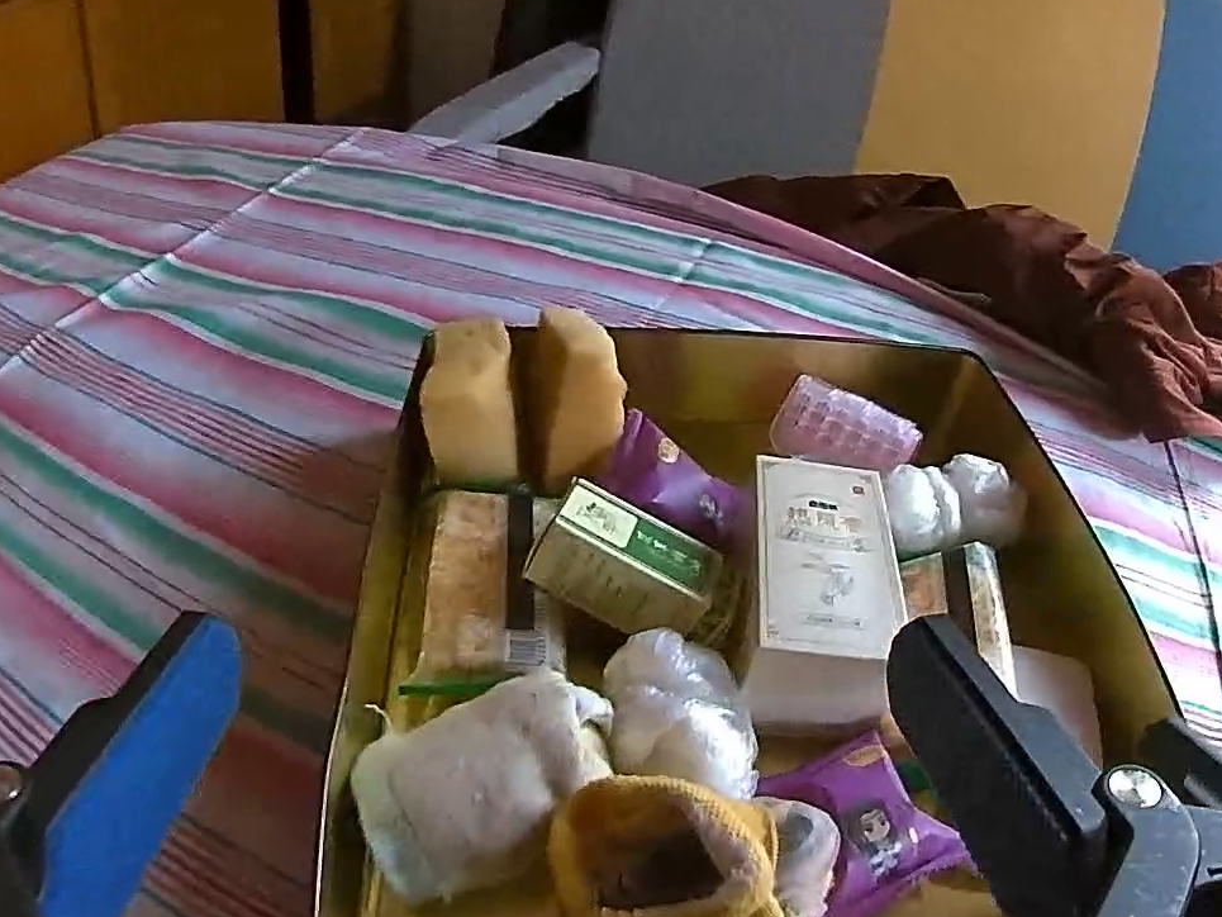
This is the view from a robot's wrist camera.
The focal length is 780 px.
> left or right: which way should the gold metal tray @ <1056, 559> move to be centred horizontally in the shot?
Left
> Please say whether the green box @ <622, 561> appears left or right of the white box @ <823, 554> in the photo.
Left
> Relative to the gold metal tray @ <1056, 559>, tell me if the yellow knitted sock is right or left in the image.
Left
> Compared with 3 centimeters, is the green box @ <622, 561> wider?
Yes
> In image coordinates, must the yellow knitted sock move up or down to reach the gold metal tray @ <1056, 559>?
Up
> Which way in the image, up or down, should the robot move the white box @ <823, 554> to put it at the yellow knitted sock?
Down
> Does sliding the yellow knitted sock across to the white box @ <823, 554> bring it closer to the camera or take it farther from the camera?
Farther
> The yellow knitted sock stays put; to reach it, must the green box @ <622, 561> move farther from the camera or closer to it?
Closer
